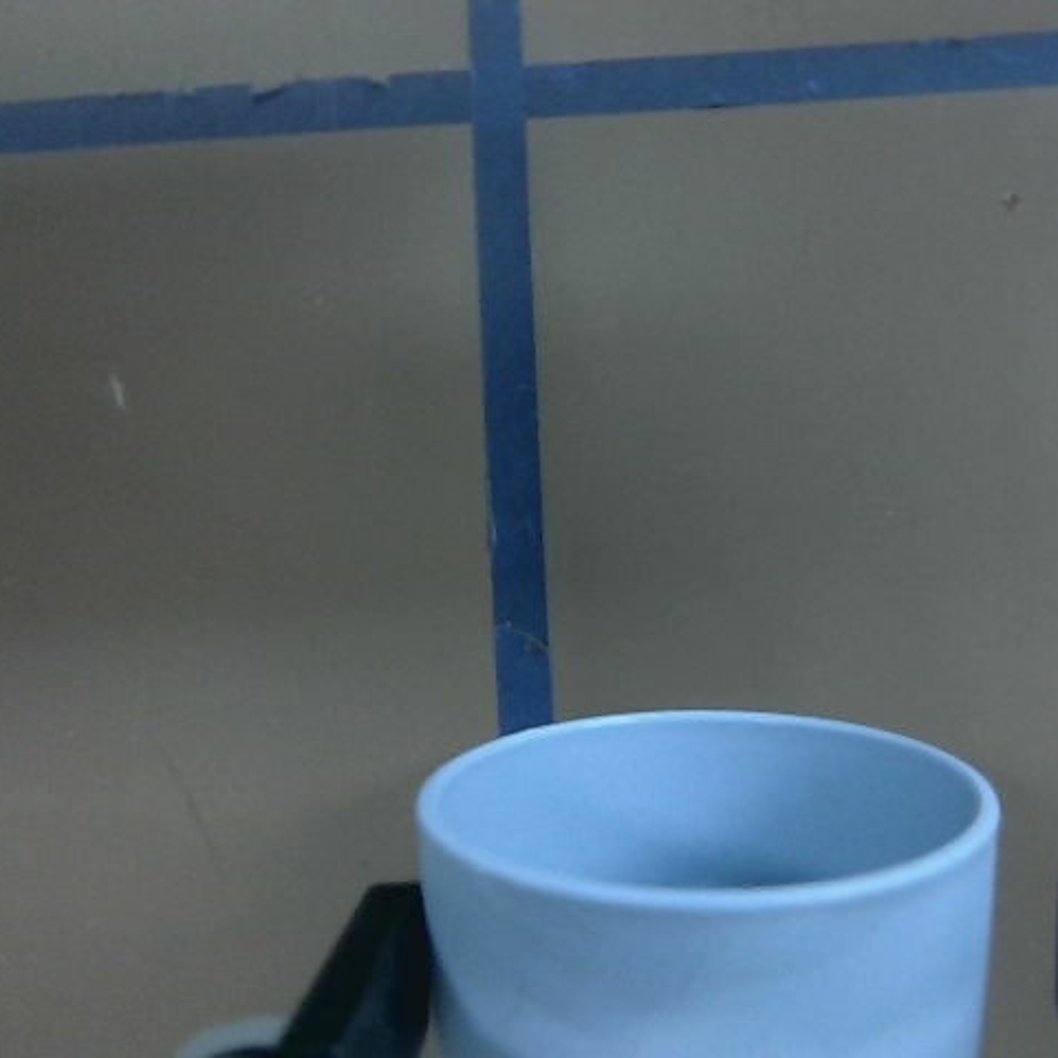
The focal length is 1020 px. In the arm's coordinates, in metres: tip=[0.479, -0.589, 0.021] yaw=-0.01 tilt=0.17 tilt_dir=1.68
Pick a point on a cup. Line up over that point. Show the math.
Cup: at (794, 832)
Spot straight below the gripper: (735, 900)
Error right in the picture ≈ 0.010 m
Error up in the picture ≈ 0.008 m
Picture right, in the arm's axes = (cos(yaw), sin(yaw)) = (cos(-0.01), sin(-0.01)) = (1.000, -0.010)
Picture up, in the arm's axes = (-sin(yaw), cos(yaw)) = (0.010, 1.000)
Move = error right × picture right + error up × picture up = 0.010 × (1.000, -0.010) + 0.008 × (0.010, 1.000) = (0.010, 0.008) m
Goal = tip + move = (0.479, -0.589) + (0.010, 0.008) = (0.489, -0.581) m
Distance to move = √(0.010² + 0.008²) = 0.013 m
Lined up already (within 0.02 m)? 0.013 < 0.02, so yes
